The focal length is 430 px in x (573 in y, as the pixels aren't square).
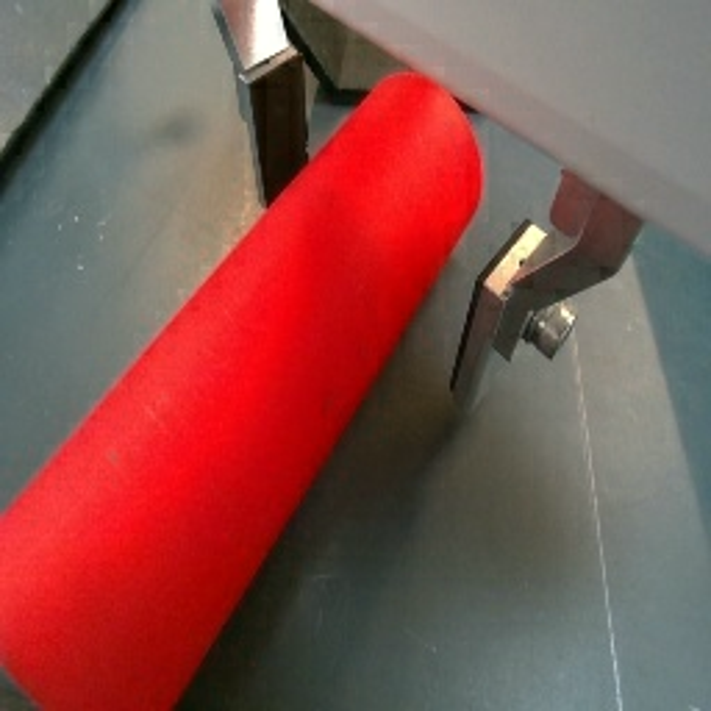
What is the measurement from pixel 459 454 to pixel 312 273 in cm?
6.5

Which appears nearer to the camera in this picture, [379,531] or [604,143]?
[604,143]

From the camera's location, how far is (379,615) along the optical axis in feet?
0.39

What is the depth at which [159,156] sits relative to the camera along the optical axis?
208 millimetres

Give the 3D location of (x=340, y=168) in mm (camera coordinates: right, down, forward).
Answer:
(-2, -40, 123)

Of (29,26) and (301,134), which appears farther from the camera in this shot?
(29,26)

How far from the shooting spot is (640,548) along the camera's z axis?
0.12 meters

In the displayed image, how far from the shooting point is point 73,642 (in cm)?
7.9

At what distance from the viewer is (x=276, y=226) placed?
12.0 centimetres

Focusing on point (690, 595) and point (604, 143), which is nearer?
point (604, 143)

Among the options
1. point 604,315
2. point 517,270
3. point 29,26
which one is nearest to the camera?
point 517,270

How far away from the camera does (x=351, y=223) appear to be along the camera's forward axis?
11.4 cm

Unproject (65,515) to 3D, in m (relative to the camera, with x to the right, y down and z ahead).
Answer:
(-0.057, 0.024, 0.087)

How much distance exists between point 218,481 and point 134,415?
22 mm

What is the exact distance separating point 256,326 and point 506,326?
2.45 inches

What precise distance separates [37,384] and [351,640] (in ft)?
0.43

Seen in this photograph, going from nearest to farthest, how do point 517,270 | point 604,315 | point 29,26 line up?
point 517,270 < point 604,315 < point 29,26

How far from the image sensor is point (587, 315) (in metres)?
0.16

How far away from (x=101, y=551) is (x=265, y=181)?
10.2 centimetres

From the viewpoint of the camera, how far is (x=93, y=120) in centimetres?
22.4

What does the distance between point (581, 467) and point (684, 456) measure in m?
0.03

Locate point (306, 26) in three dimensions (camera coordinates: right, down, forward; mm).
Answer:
(-19, -116, 202)

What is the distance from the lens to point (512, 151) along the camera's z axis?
0.643ft
